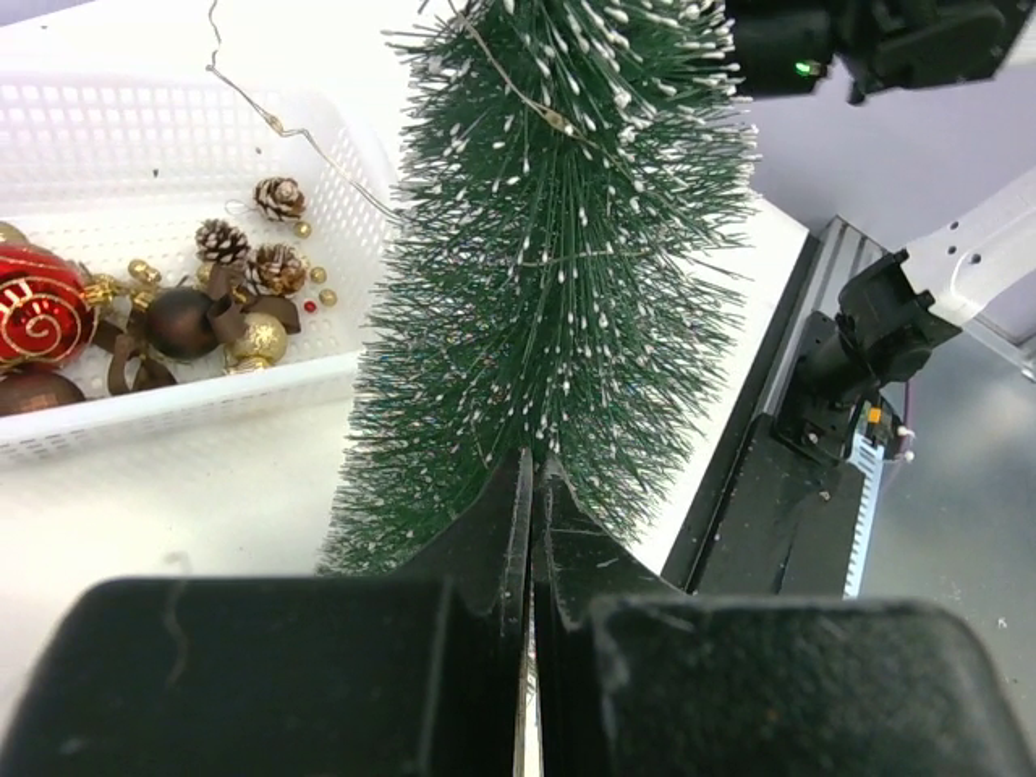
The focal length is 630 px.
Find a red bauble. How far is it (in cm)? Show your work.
Position in the image: (49, 322)
Edges: (48, 253), (48, 368)
Size in the image = 368 - 253 = 115 px
True size ≈ 6.6 cm
Depth = focal length · true size / size in the image = 630 · 6.6 / 115 = 36.2 cm
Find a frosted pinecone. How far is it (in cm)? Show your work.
Position in the image: (279, 198)
Edges: (254, 199), (305, 199)
Size in the image = 305 - 254 = 51 px
True size ≈ 3.8 cm
Depth = focal length · true size / size in the image = 630 · 3.8 / 51 = 46.9 cm
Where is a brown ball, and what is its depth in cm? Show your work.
Position in the image: (178, 331)
Edges: (175, 289), (184, 360)
Size in the image = √((184 - 175)² + (360 - 289)²) = 72 px
True size ≈ 4.6 cm
Depth = focal length · true size / size in the image = 630 · 4.6 / 72 = 40.2 cm
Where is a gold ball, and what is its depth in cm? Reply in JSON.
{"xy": [264, 340], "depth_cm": 41.6}
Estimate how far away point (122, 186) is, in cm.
45.9
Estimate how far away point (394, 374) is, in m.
0.16
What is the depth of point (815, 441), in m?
0.58
